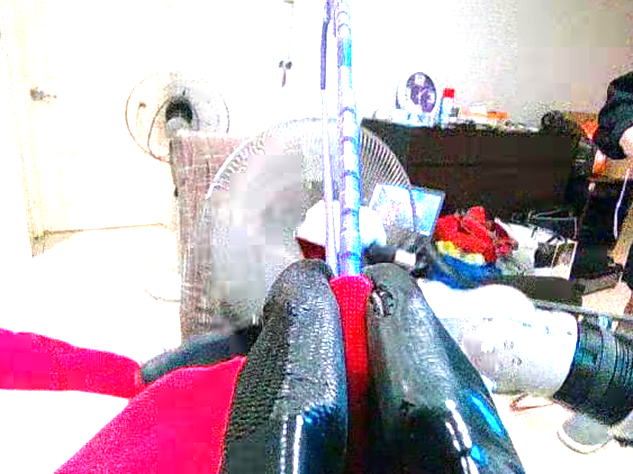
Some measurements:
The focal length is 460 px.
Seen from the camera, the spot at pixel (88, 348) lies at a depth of 42.5 centimeters.
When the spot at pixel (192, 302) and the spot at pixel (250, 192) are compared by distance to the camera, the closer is the spot at pixel (250, 192).
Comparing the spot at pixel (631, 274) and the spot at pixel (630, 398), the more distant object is the spot at pixel (631, 274).
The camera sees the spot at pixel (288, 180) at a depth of 81.3 centimeters.
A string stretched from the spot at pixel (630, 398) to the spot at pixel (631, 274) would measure 102.6 centimeters.
